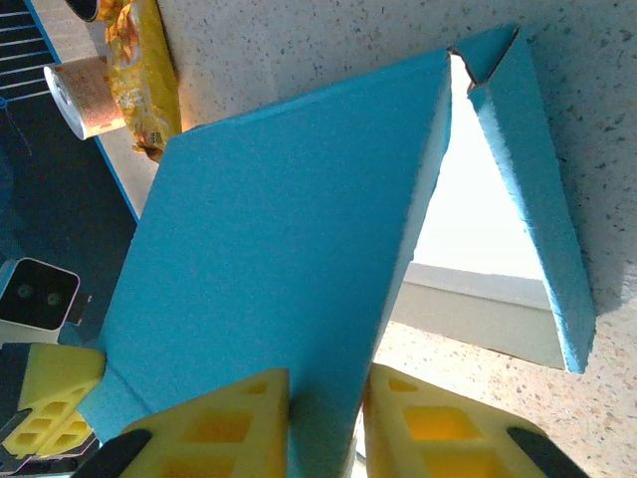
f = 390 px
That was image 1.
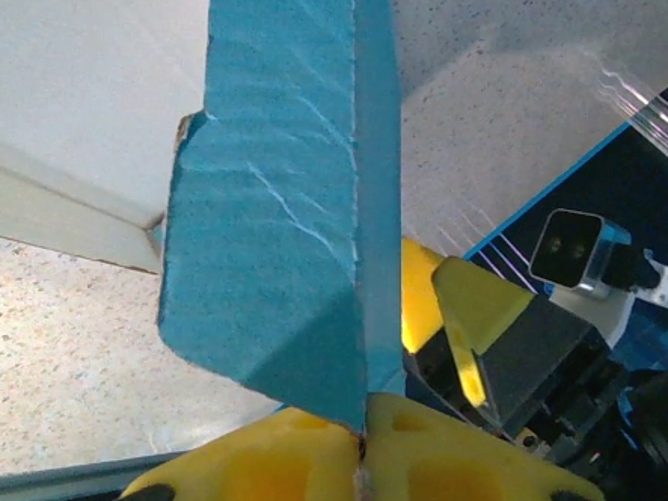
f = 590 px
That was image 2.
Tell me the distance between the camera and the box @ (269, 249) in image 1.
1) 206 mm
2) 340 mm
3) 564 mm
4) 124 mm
4)
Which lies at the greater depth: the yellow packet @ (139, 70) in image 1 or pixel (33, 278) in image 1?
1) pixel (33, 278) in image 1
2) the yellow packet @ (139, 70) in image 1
2)
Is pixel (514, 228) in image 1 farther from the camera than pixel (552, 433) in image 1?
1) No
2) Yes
1)
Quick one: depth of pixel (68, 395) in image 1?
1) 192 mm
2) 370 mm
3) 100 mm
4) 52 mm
1)
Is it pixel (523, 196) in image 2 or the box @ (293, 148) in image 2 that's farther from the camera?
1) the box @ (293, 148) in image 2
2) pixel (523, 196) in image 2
2)
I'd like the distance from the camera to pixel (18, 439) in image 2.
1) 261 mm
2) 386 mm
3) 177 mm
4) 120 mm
2)
